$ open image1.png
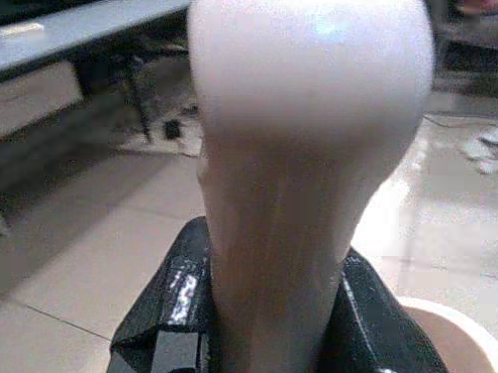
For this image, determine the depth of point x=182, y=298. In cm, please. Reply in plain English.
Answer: Along the camera's viewing axis, point x=182, y=298 is 6 centimetres out.
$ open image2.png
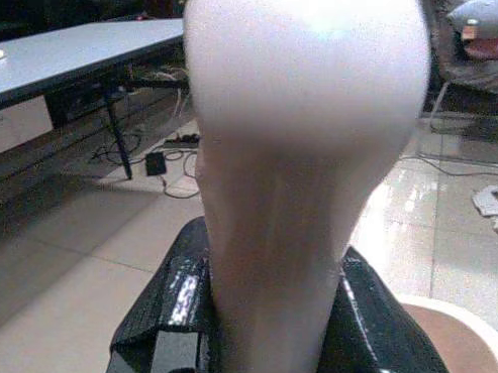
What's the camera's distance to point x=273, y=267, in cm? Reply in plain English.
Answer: The depth at point x=273, y=267 is 6 centimetres.
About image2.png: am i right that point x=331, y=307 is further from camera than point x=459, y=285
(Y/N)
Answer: N
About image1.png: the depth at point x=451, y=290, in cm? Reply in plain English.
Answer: From where the picture was taken, point x=451, y=290 is about 95 centimetres away.
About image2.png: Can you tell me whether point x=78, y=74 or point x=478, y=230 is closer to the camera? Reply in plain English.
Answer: Comparing point x=78, y=74 with point x=478, y=230, the nearer to the camera is point x=78, y=74.
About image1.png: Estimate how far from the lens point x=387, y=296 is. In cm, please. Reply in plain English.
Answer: Point x=387, y=296 is at a depth of 7 centimetres.
